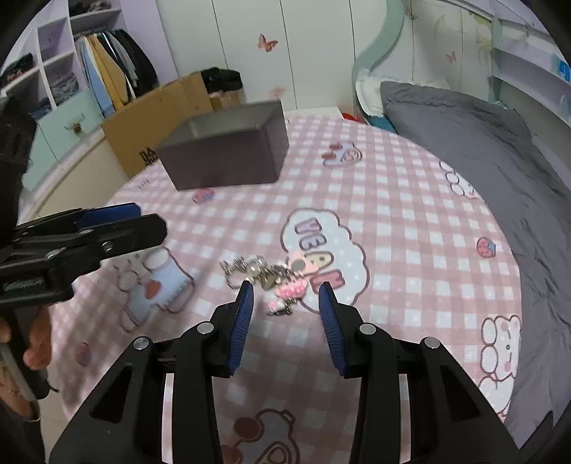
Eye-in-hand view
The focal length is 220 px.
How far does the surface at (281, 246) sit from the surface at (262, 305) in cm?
Close to 5.2 cm.

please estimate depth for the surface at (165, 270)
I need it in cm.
Maybe 17.9 cm.

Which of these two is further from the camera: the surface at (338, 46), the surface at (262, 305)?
the surface at (338, 46)

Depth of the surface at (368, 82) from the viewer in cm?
The surface at (368, 82) sits about 101.9 cm away.

